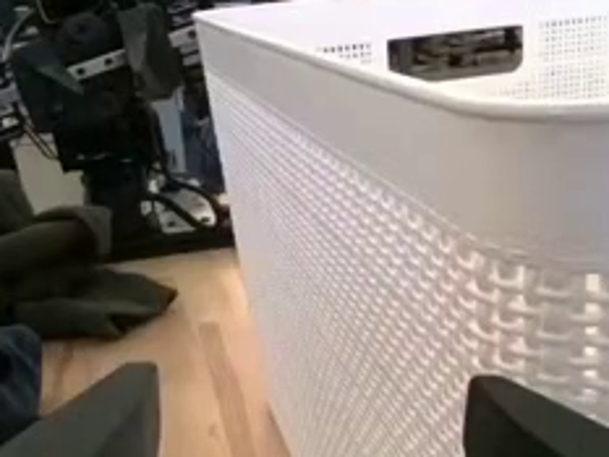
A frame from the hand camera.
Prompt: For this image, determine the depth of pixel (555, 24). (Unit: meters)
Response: Maybe 0.459 meters.

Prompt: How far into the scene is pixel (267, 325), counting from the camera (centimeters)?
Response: Close to 38.7 centimeters.

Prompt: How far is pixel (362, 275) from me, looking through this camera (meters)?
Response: 0.211 meters, roughly.

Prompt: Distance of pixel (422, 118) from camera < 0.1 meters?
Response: Nope.

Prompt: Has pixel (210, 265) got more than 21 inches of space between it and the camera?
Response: Yep.

